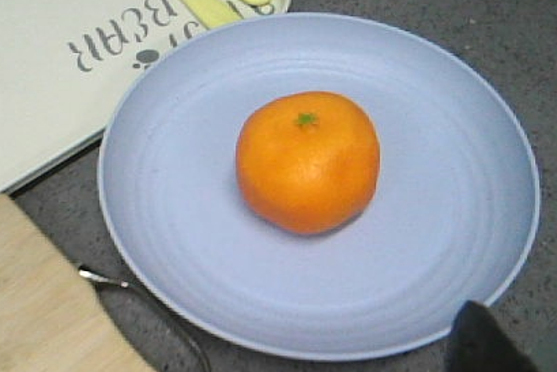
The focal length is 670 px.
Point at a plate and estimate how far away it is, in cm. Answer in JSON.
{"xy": [451, 211], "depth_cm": 35.8}
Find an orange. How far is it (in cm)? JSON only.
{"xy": [308, 164], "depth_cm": 31.1}
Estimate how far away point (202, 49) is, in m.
0.395
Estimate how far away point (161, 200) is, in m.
0.363
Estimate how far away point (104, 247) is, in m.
0.356
